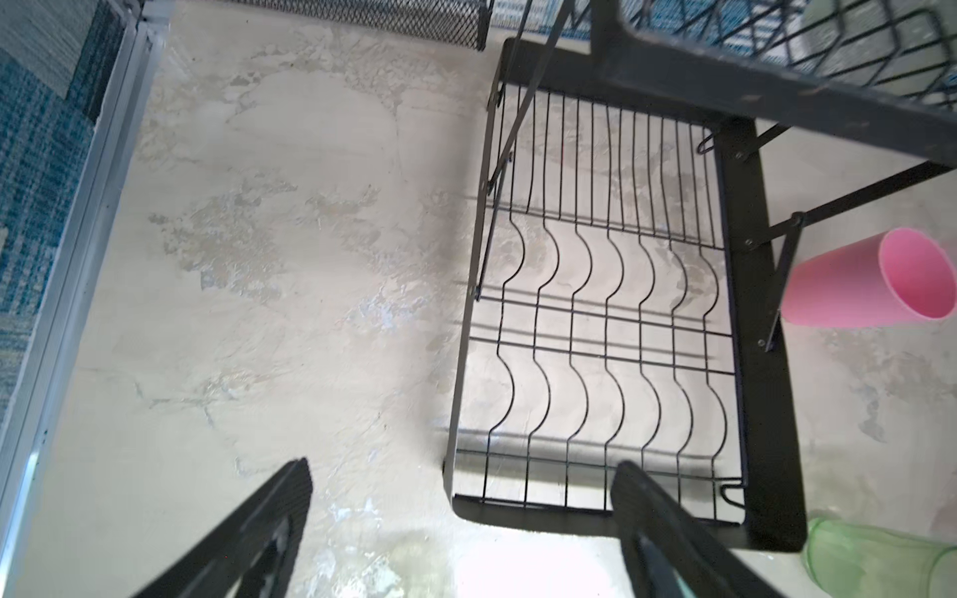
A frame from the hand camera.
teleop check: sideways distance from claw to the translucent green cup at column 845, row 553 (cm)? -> 34.4 cm to the right
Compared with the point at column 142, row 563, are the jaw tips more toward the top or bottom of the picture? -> top
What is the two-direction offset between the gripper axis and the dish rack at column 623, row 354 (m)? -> 0.165 m to the right and 0.114 m down
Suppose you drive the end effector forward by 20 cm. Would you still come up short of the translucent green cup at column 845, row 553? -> no
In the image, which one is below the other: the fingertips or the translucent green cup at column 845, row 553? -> the translucent green cup at column 845, row 553
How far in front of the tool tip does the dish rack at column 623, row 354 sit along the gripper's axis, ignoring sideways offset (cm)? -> approximately 20.5 cm
